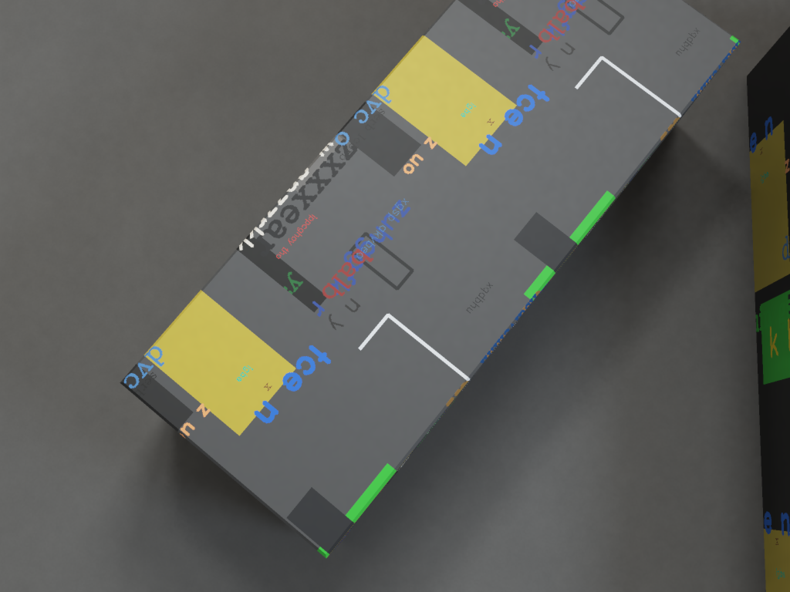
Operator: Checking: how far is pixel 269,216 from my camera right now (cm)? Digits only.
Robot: 28.2
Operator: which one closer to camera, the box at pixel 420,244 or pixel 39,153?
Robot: box at pixel 420,244
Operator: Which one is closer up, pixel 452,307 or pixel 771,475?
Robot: pixel 452,307
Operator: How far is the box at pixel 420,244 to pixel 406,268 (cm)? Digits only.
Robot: 0.8
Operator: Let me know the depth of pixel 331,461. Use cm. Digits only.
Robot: 26.8
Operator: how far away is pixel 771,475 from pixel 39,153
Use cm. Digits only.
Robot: 28.0
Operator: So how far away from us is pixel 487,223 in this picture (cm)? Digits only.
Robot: 28.1
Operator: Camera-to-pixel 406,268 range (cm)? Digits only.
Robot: 27.9
